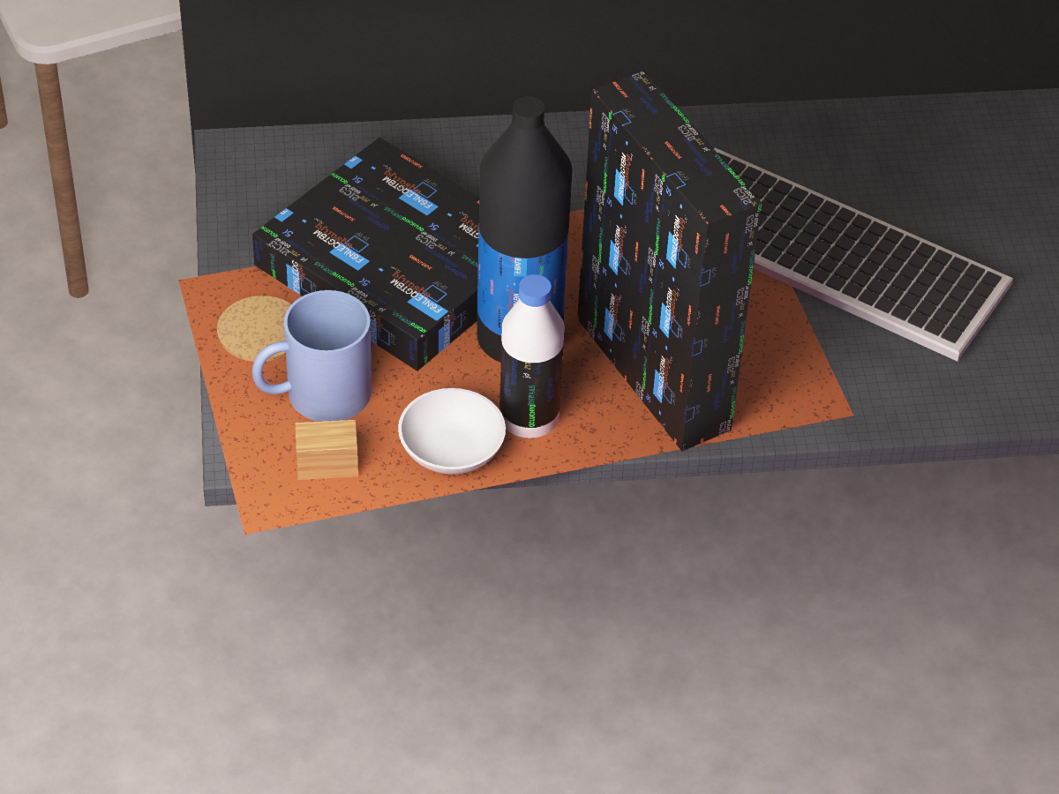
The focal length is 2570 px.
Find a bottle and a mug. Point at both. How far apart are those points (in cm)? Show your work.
Bottle: pixel (521, 219), depth ≈ 244.3 cm
Mug: pixel (323, 356), depth ≈ 246.9 cm
Gap in the image plane ≈ 23.0 cm
Depth gap = 246.9 − 244.3 = 2.6 cm
Total distance = √(gap in the image plane² + depth gap²) = √(23.0² + 2.6²) = 23.1 cm
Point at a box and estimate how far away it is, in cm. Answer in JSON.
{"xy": [665, 258], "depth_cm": 239.9}
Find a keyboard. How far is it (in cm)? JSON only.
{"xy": [869, 265], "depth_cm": 268.5}
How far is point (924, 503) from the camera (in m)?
3.42
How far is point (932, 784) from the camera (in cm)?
312.3
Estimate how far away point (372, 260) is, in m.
2.62
